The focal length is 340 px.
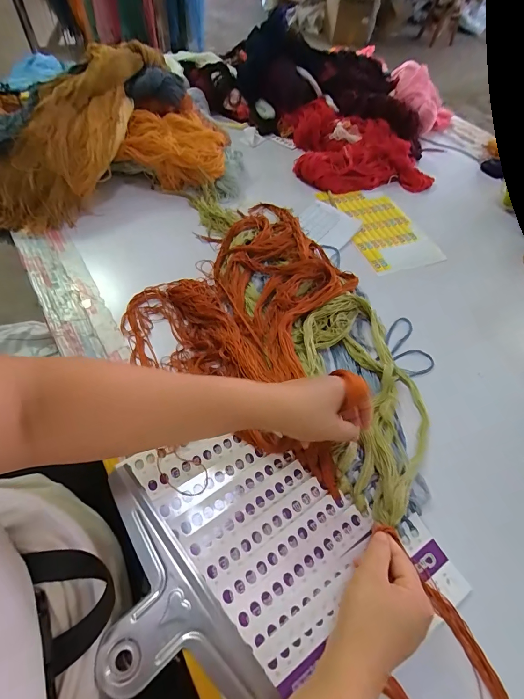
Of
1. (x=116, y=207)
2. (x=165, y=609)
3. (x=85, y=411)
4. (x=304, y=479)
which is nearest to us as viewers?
(x=85, y=411)

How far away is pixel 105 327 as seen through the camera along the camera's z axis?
49.5cm

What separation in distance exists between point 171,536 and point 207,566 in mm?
49

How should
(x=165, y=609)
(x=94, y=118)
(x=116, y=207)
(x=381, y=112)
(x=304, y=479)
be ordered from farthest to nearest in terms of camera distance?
(x=381, y=112) > (x=116, y=207) > (x=94, y=118) > (x=304, y=479) > (x=165, y=609)

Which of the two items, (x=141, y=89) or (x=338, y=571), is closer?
(x=338, y=571)

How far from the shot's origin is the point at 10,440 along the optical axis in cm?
25.6

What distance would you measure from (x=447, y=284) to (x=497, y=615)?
47.7 cm

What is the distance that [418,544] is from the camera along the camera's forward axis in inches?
14.42

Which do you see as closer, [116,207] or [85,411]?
[85,411]

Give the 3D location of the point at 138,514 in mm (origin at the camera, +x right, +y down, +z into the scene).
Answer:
(-132, 176, 362)

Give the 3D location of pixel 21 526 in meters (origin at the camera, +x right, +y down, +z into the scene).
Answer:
(-0.224, 0.164, 0.316)

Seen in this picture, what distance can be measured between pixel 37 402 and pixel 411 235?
67.9 cm

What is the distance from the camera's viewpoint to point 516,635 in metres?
0.346

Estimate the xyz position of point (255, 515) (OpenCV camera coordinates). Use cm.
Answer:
(-0.7, 18.2, 37.1)

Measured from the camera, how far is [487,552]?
0.391m

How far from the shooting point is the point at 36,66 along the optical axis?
0.786 meters

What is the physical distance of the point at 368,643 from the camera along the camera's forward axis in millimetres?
262

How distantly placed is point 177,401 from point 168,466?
0.124 meters

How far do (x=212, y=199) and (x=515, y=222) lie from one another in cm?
63.9

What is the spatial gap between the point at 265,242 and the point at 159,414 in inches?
14.97

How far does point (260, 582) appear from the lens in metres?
0.339

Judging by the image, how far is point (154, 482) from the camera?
1.249ft
